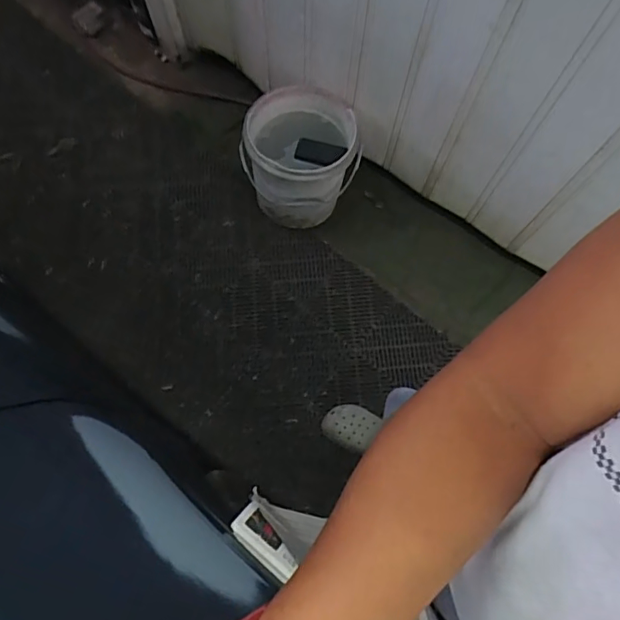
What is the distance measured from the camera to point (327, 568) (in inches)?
11.80

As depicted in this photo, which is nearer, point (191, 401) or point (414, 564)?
point (414, 564)

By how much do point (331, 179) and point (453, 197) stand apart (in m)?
0.42

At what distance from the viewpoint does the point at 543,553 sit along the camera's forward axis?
312mm

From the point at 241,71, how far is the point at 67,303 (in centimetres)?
92.4

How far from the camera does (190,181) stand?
1.58m

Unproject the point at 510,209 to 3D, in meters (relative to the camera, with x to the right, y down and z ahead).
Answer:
(0.520, -0.260, 1.339)

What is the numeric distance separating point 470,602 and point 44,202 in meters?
1.63

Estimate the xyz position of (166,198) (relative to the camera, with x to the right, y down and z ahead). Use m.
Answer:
(-0.451, -0.350, 1.619)

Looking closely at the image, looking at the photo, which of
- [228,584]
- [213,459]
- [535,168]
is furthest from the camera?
[213,459]

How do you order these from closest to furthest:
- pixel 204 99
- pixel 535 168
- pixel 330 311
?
1. pixel 535 168
2. pixel 330 311
3. pixel 204 99

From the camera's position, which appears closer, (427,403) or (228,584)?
(427,403)

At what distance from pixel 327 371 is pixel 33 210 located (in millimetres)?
1042

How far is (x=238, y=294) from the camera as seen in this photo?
1.53m

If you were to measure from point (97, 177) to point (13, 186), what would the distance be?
0.837 ft

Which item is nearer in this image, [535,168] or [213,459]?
[535,168]

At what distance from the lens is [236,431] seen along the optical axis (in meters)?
1.41

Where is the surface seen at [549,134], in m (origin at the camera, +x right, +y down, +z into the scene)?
(0.503, -0.370, 1.086)

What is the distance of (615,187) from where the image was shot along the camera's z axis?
3.754 feet

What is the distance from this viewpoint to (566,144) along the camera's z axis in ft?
3.63

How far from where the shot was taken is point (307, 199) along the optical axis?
1.45 metres

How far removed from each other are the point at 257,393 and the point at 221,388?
0.329 feet

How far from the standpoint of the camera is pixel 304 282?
5.100 feet
